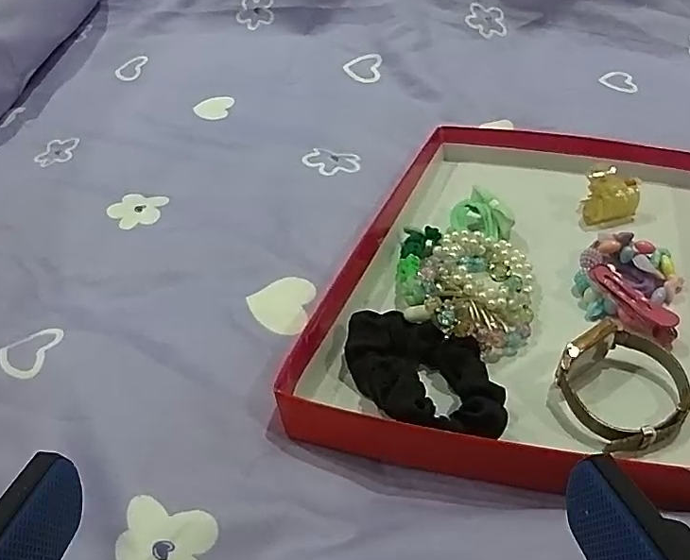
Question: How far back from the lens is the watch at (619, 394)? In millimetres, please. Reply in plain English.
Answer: Judging by eye, the watch at (619, 394) is 241 mm from the camera.

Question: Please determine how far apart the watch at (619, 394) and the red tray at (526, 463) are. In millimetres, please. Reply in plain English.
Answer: The distance from the watch at (619, 394) to the red tray at (526, 463) is 75 mm.

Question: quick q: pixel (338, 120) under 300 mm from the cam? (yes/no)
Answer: no

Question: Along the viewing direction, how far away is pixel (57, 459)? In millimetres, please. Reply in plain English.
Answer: Pixel (57, 459) has a depth from the camera of 99 mm.

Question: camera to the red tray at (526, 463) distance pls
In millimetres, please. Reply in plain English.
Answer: The scene depth at the red tray at (526, 463) is 197 mm.

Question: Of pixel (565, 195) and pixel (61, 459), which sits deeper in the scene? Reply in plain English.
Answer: Of pixel (565, 195) and pixel (61, 459), the more remote from the camera is pixel (565, 195).

